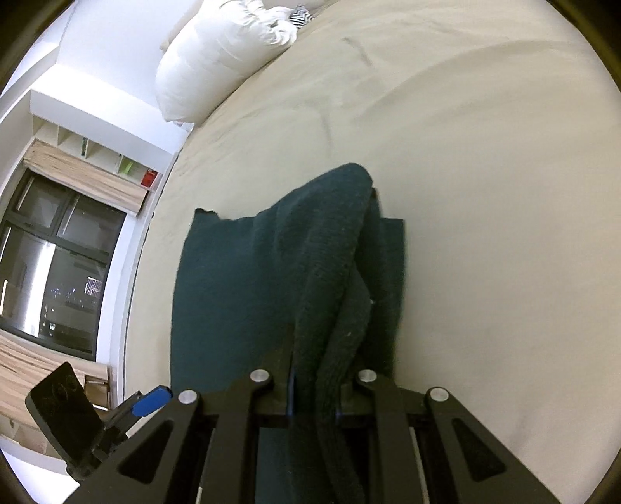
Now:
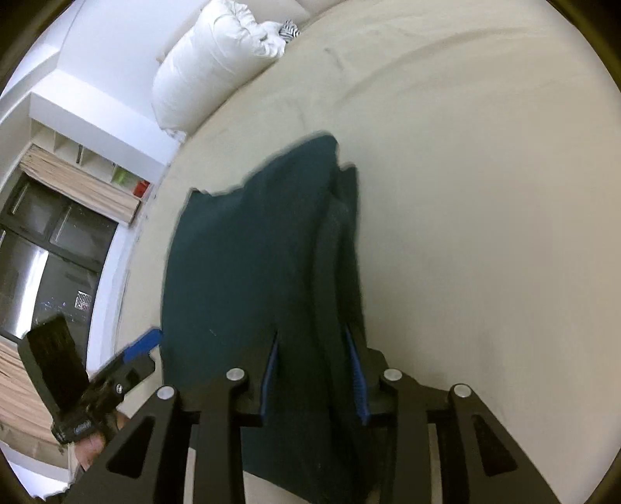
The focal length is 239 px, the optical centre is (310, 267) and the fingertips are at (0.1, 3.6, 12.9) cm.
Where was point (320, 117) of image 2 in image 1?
[347, 124]
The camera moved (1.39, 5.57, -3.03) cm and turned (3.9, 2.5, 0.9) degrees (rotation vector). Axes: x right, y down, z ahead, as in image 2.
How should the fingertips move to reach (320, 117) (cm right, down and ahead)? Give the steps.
In image 1: (347, 124)
Lens distortion: too large to triangulate
Depth ≈ 24.1 cm
Right of the camera ≈ 1.2 cm
Down from the camera ≈ -17.8 cm
From the fingertips = (right, down, depth) - fingertips = (1.2, -17.8, 24.1) - (0.1, 3.6, 12.9) = (1.1, -21.4, 11.2) cm
Between the fingers? no
